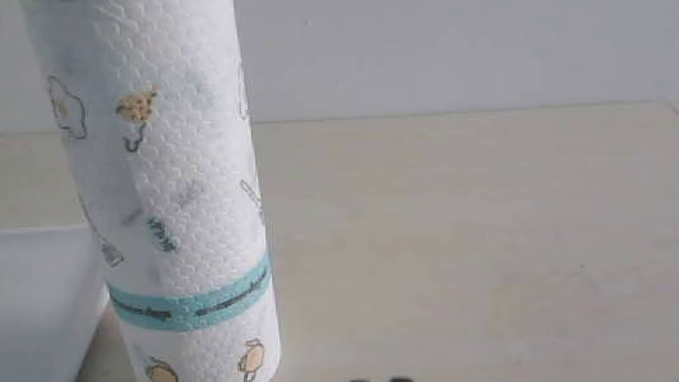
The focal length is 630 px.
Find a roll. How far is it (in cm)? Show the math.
Position in the image: (170, 194)
Edge pixels: (81, 201), (256, 175)
Apparent size = sqrt((256 - 81)^2 + (201 - 175)^2) = 177 px
Physical size: about 7.7 cm
Depth = focal length * physical size / apparent size = 630 * 7.7 / 177 = 27.4 cm
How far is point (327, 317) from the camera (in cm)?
40.9
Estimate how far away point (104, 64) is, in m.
0.236
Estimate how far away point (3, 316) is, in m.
0.412
